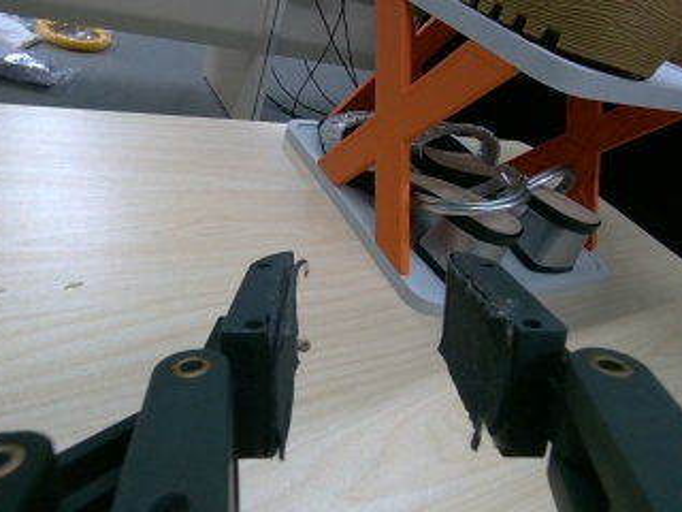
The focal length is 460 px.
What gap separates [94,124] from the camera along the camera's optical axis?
0.367 metres

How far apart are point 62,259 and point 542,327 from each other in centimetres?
26.1

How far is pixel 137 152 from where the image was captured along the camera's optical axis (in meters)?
0.357

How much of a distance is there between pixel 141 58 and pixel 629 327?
7.168 feet

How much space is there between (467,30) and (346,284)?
0.169m

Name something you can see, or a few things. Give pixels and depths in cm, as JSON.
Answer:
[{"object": "orange cross-braces", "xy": [395, 118], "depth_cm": 31.6}]

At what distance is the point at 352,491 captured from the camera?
0.206 m

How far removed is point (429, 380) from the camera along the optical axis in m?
0.272

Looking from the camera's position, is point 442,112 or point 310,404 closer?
point 310,404

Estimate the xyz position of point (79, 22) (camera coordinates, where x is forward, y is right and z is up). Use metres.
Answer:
(1.313, -0.753, 0.674)

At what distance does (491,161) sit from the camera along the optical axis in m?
0.488

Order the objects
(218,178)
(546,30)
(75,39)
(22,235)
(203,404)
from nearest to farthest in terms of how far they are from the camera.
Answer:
(203,404) < (546,30) < (22,235) < (218,178) < (75,39)

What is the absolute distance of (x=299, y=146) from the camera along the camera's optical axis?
17.16 inches

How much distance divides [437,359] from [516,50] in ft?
0.584

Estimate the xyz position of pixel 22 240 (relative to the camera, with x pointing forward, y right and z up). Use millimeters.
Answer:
(256, -179, 9)

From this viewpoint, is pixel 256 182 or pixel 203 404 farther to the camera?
pixel 256 182

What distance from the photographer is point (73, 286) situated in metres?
0.243

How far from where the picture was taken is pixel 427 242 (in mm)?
333
